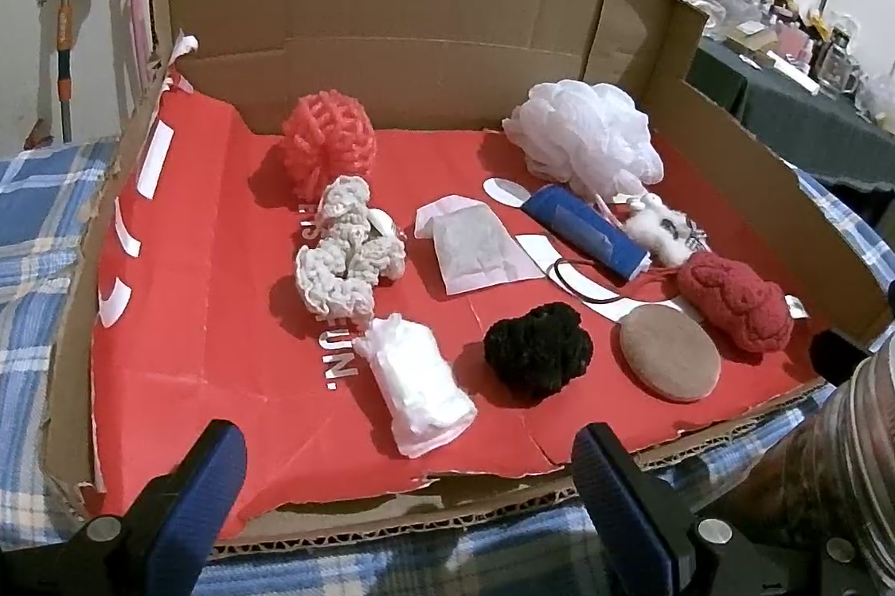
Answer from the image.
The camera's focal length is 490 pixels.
Range to the red pouf at (748,309)?
A. 322 millimetres B. 788 millimetres C. 206 millimetres D. 504 millimetres
Answer:
C
Edge to edge, how wide is the black scrunchie at (536,352)?
A. 11 millimetres B. 37 millimetres C. 20 millimetres
Answer:
B
